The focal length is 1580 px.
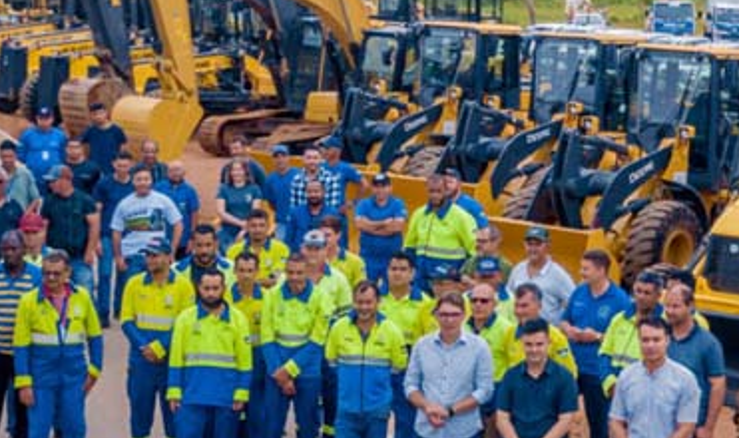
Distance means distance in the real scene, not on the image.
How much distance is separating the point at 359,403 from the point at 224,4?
72.5ft

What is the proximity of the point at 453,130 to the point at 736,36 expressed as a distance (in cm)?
2964

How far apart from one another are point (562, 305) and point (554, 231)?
16.1 feet

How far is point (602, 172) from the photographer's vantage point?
54.4ft

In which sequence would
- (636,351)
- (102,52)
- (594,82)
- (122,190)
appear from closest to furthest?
(636,351), (122,190), (594,82), (102,52)

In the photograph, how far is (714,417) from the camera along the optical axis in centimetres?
836

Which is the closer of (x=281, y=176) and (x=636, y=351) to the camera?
(x=636, y=351)

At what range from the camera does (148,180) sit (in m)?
13.5

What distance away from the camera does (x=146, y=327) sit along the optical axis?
10203 mm

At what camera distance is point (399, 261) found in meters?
9.83

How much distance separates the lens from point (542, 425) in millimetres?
8477

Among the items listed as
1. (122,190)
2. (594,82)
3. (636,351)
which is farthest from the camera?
(594,82)

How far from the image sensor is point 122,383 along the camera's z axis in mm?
13119

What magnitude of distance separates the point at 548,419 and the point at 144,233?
19.4 ft

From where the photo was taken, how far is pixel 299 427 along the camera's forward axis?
10332mm

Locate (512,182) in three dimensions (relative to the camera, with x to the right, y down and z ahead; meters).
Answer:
(1.58, -0.40, 17.33)

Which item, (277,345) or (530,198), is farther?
(530,198)

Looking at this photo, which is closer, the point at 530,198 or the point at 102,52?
the point at 530,198

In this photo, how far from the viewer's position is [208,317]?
984cm

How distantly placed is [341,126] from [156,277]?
10333 mm

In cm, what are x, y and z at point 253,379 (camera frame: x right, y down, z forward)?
(-72, 101, 1024)

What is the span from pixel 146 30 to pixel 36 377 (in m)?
20.7

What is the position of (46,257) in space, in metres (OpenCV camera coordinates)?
(-2.00, 0.23, 10.15)
